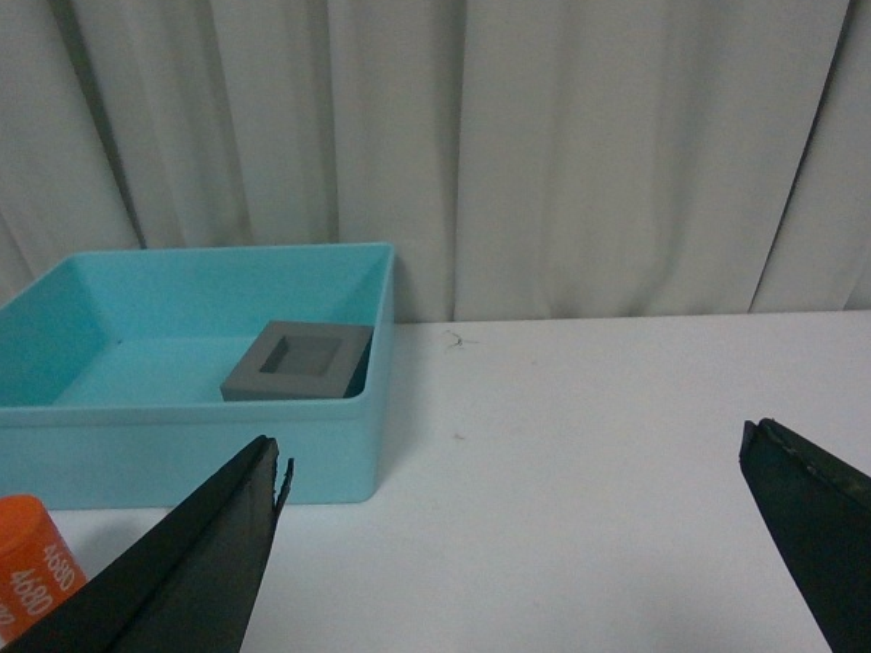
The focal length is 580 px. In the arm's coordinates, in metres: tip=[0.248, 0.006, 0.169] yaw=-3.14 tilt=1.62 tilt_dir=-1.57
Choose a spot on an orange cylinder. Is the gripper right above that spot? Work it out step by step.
Orange cylinder: at (22, 566)
Where the gripper would land: below the image
Offset right in the image ≈ -0.234 m
Offset up in the image ≈ 0.125 m
Image right, in the arm's axes = (cos(yaw), sin(yaw)) = (cos(-3.14), sin(-3.14)) = (-1.000, -0.002)
Image up, in the arm's axes = (-sin(yaw), cos(yaw)) = (0.002, -1.000)
Move = offset right × image right + offset up × image up = -0.234 × (-1.000, -0.002) + 0.125 × (0.002, -1.000) = (0.234, -0.125) m
Goal = tip + move = (0.248, 0.006) + (0.234, -0.125) = (0.482, -0.119) m
Distance to move = √(0.234² + (-0.125)²) = 0.265 m
Lined up (within 0.02 m)? 0.265 ≥ 0.02, so no
